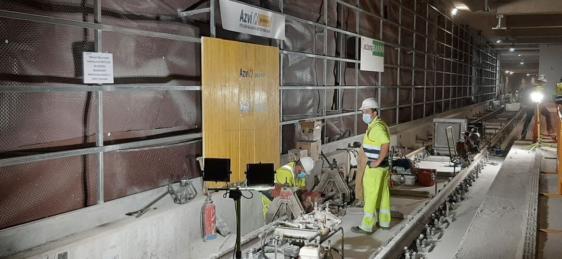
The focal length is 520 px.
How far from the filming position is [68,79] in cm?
597

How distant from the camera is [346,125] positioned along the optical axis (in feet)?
47.7

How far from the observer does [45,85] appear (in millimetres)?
5684

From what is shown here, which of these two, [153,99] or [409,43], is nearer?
[153,99]

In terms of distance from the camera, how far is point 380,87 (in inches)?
646

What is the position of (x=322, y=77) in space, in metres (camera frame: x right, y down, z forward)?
(1.02, -1.29, 12.75)

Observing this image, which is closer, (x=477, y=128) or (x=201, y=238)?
(x=201, y=238)

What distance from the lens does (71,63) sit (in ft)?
19.7

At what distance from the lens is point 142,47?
7.11m

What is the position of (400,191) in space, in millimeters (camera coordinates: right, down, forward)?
(2675, 1381, 11594)

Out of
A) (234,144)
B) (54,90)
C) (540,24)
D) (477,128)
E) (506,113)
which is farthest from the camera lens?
(506,113)

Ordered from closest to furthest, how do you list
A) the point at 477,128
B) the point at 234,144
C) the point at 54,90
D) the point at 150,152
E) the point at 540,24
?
the point at 54,90 < the point at 150,152 < the point at 234,144 < the point at 477,128 < the point at 540,24

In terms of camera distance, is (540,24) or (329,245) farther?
(540,24)

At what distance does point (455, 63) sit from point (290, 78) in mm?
20974

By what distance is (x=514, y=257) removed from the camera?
5.50 meters

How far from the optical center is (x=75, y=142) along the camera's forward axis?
242 inches

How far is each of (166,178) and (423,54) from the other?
1668 cm

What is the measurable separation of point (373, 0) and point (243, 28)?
7.92 m

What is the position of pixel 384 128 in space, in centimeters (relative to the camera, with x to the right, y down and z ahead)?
(166, -1, 833)

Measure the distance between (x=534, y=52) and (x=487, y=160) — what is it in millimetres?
38157

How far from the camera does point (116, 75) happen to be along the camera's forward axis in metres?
6.66

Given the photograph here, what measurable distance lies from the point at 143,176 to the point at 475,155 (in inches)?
511

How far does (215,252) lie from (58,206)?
1.98m
